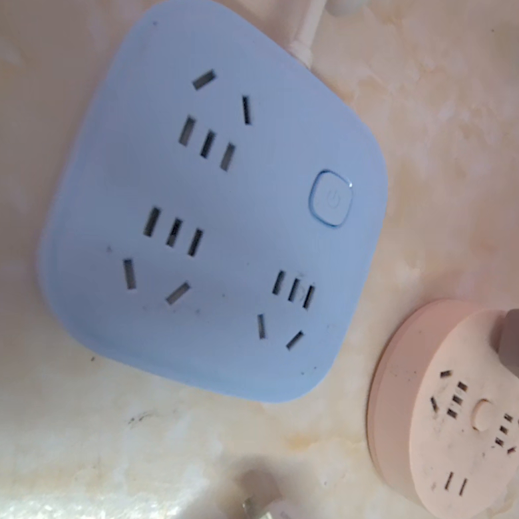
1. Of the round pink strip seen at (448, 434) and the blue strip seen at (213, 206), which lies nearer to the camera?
Looking at the round pink strip seen at (448, 434) and the blue strip seen at (213, 206), what sits nearer the lens is the blue strip.
